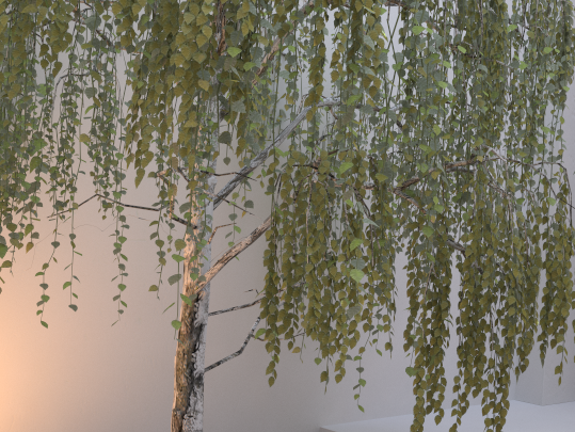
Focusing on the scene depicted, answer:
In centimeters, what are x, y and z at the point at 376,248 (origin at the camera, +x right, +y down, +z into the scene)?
(20, 7, 211)

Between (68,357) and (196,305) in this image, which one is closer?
(196,305)

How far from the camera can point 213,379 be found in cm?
347

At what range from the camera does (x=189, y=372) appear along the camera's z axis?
2811 mm

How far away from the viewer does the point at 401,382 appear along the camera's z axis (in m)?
3.95

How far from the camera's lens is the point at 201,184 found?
2.79m

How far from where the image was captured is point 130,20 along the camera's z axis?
1762mm

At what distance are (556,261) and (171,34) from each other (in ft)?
3.34

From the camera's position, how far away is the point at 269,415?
360 centimetres

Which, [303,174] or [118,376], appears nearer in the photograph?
[303,174]

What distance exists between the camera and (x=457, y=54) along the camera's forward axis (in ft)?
7.19

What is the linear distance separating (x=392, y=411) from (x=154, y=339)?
116 cm

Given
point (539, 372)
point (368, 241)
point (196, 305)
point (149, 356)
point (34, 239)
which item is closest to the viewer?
point (368, 241)

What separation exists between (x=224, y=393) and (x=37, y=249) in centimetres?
86

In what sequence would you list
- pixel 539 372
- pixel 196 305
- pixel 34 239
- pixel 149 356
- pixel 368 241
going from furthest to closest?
pixel 539 372 → pixel 149 356 → pixel 34 239 → pixel 196 305 → pixel 368 241

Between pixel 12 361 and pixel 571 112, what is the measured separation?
2.66m

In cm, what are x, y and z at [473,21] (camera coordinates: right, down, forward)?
(51, -55, 253)

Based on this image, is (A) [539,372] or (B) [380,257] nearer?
(B) [380,257]

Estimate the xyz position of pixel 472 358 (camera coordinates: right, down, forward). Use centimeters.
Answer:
(45, 35, 218)

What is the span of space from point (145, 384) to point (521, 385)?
191 centimetres

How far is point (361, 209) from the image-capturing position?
1826 millimetres

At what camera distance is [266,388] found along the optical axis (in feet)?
11.8

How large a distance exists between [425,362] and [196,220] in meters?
0.91
